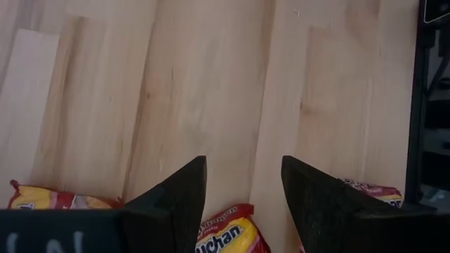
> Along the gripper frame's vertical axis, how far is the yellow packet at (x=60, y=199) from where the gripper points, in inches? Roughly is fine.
The gripper should go 3in down.
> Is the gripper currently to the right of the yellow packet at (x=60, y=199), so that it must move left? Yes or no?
yes
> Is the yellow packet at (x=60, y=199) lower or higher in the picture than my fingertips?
The yellow packet at (x=60, y=199) is lower in the picture.
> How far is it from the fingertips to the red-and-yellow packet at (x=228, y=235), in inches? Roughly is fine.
6in, roughly.
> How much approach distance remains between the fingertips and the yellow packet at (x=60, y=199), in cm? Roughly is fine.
8cm more.
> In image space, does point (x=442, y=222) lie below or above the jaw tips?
Point (x=442, y=222) appears below the jaw tips in the photo.
